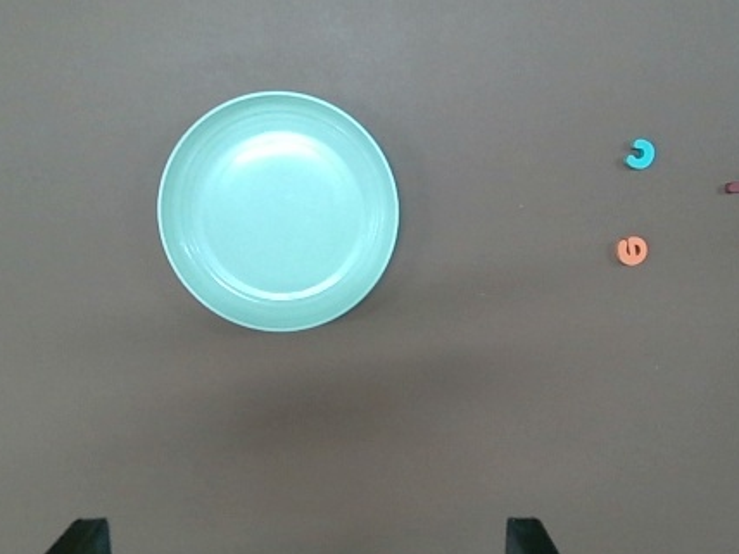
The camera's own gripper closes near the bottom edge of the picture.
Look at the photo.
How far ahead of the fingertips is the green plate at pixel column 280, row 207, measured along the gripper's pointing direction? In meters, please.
0.413 m
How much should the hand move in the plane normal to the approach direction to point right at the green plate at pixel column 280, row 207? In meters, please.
left: 0.051 m, up: 0.088 m
